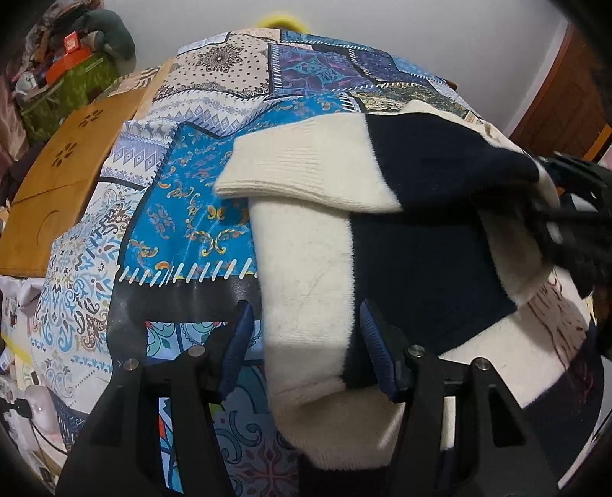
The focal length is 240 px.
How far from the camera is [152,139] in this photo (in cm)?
24.4

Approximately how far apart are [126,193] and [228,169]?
171 millimetres

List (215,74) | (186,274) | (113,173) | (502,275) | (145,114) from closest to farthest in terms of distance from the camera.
(502,275) → (186,274) → (113,173) → (145,114) → (215,74)

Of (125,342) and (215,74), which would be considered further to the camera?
(215,74)

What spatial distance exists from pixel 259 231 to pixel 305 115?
164 millimetres

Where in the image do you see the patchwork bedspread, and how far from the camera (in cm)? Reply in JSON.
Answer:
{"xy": [183, 214], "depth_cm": 17.6}

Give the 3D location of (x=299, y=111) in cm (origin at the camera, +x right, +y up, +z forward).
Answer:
(-0.8, 15.0, 23.2)

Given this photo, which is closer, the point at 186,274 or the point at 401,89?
the point at 186,274

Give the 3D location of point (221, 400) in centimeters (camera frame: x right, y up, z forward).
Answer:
(-2.9, -5.3, 6.5)

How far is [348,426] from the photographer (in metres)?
0.08

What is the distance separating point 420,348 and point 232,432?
10.6 centimetres

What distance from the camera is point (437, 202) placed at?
0.13m

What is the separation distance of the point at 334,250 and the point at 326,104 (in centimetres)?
19.7

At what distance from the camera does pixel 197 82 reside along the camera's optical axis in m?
0.33

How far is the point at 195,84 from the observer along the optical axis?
317 mm

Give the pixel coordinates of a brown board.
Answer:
(57, 183)

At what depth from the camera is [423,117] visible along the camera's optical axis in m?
0.16

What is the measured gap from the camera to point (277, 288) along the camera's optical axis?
0.393ft

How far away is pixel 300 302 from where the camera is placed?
0.12m
